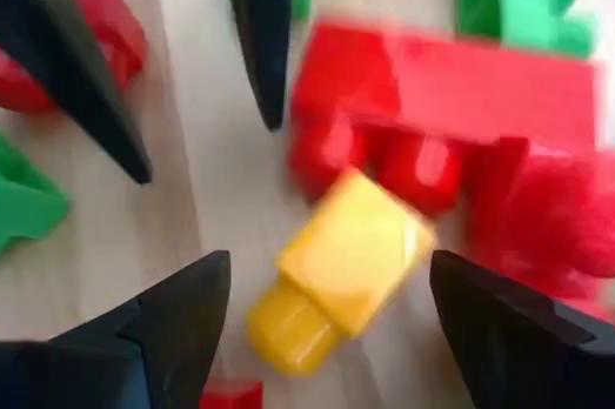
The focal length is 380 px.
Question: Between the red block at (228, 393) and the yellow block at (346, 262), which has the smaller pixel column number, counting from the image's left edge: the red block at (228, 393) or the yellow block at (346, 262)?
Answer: The red block.

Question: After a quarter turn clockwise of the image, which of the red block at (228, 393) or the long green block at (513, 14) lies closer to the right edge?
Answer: The long green block.

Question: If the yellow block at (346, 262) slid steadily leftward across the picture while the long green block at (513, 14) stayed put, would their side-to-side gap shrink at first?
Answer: No.

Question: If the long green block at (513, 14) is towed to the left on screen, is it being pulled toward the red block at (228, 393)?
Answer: Yes.

